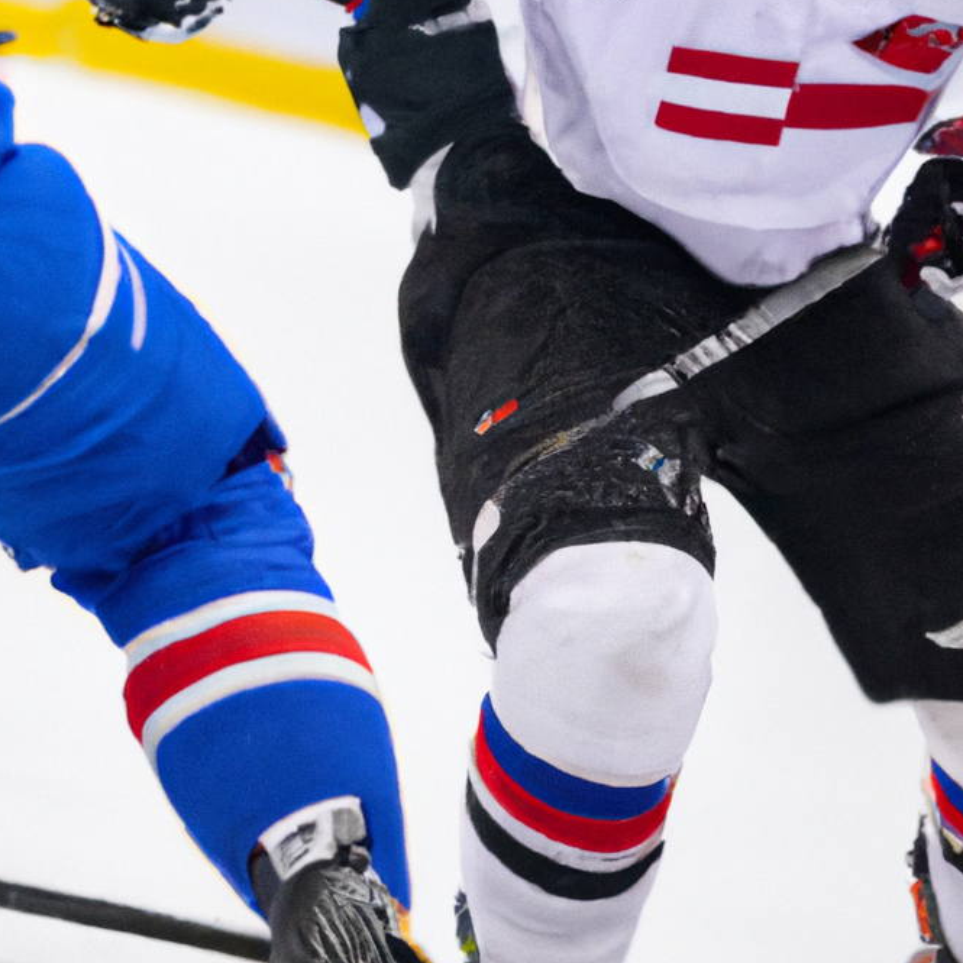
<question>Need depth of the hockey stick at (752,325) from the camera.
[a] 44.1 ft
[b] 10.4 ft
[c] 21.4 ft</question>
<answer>b</answer>
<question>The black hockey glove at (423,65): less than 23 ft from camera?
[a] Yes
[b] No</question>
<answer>a</answer>
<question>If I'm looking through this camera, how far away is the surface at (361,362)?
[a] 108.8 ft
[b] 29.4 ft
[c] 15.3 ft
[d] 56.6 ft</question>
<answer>c</answer>
